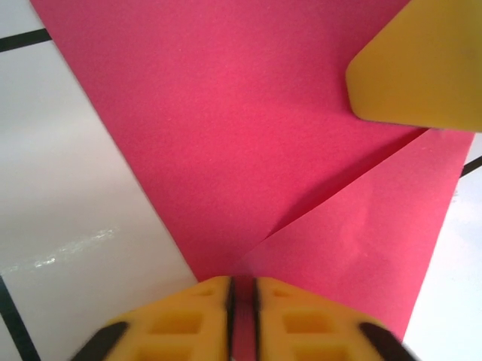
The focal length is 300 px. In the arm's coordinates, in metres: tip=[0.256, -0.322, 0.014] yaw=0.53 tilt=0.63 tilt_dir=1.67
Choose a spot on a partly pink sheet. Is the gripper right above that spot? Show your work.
Partly pink sheet: pixel (218, 97)
Where the gripper would land: (240, 287)
Error right in the image ≈ -0.008 m
Error up in the image ≈ 0.064 m
Image right, in the arm's axes = (cos(yaw), sin(yaw)) = (cos(0.53), sin(0.53)) = (0.863, 0.506)
Image up, in the arm's axes = (-sin(yaw), cos(yaw)) = (-0.506, 0.863)
Move = error right * image right + error up * image up = -0.008 * (0.863, 0.506) + 0.064 * (-0.506, 0.863) = (-0.039, 0.051) m
New position = tip + move = (0.256, -0.322) + (-0.039, 0.051) = (0.217, -0.271) m
Length of the move = sqrt((-0.039)^2 + 0.051^2) = 0.064 m
Lined up (within 0.02 m)? 0.064 >= 0.02, so no
